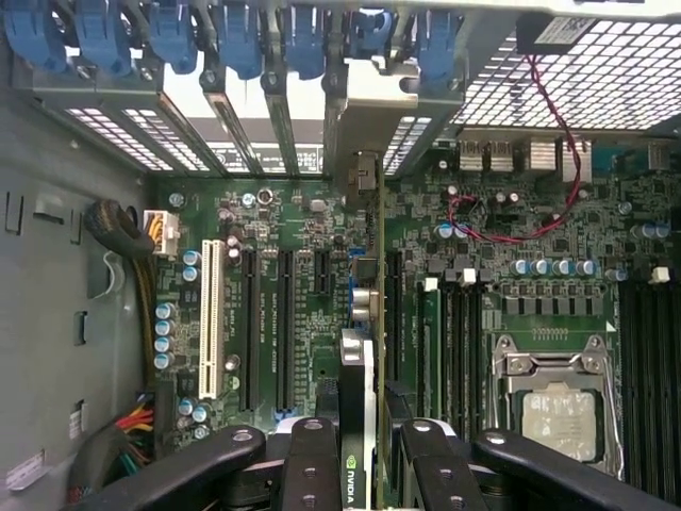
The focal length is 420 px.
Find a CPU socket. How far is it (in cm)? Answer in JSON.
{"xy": [559, 409], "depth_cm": 24.0}
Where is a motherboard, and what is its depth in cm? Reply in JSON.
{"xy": [310, 309], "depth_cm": 24.3}
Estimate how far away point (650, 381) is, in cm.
24.8
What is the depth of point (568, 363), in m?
0.245
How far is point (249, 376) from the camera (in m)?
0.237
